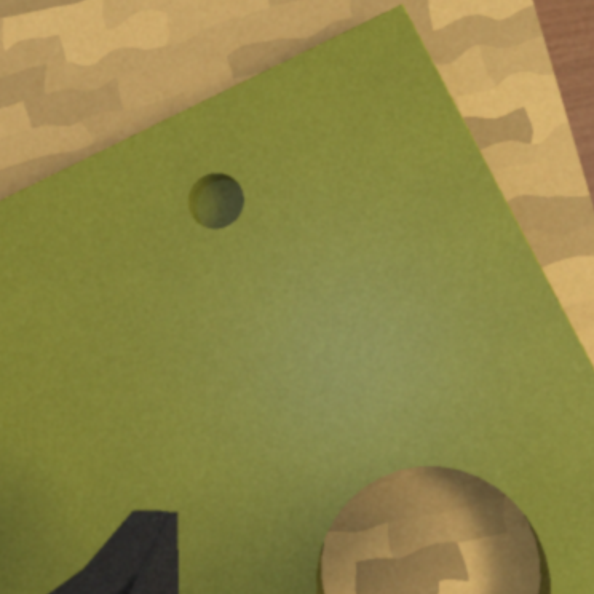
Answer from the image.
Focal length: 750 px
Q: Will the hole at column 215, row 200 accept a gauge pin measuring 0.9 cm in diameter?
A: yes
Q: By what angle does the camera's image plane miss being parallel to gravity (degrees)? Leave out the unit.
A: 82
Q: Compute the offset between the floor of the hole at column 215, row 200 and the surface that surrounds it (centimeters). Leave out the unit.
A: 0.8
